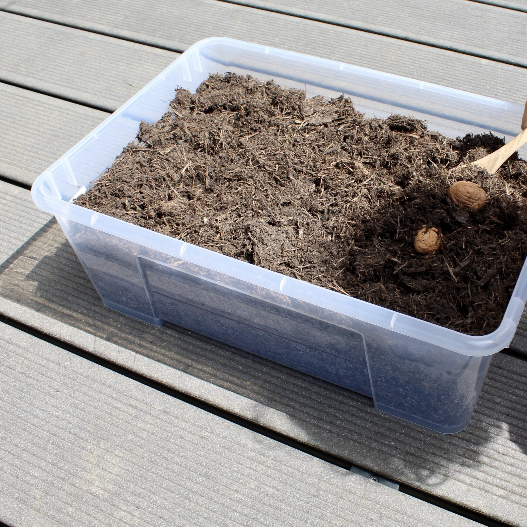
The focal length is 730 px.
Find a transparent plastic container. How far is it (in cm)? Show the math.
Position in the image: (285, 302)
Edge pixels: (44, 174), (522, 310)
Apparent span = √((522 − 44)² + (310 − 174)²) = 497 px
Physical span ≈ 51.0 cm
Depth = focal length × physical span / apparent span = 730 × 51.0 / 497 = 74.9 cm
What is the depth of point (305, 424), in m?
0.750
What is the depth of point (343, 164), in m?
0.849
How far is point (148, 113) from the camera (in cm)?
90.3
